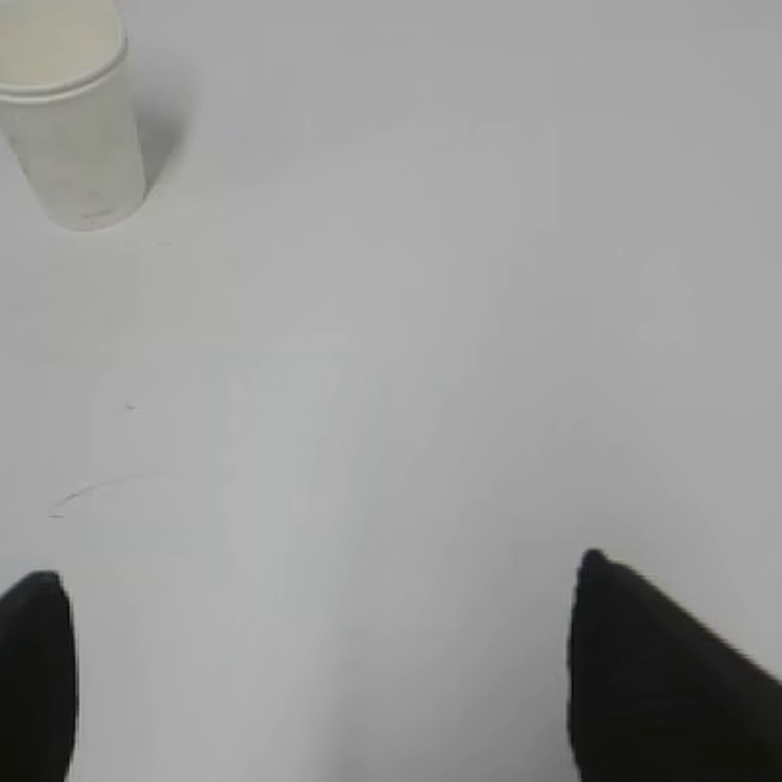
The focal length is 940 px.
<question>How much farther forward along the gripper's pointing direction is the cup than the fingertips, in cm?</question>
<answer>38.2</answer>
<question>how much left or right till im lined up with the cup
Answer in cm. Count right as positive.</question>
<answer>-12.2</answer>
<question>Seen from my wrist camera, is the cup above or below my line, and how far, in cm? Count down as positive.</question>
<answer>-4.6</answer>
